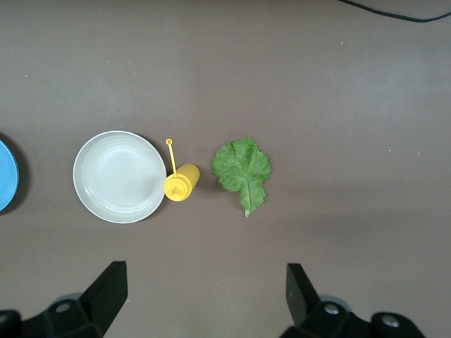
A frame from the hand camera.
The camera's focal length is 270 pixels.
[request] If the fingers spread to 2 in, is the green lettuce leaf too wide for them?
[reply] Yes.
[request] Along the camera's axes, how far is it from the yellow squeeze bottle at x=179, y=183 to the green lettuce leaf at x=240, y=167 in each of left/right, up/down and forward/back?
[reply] Right by 4.1 in, then up by 1.1 in, then forward by 5.1 in.
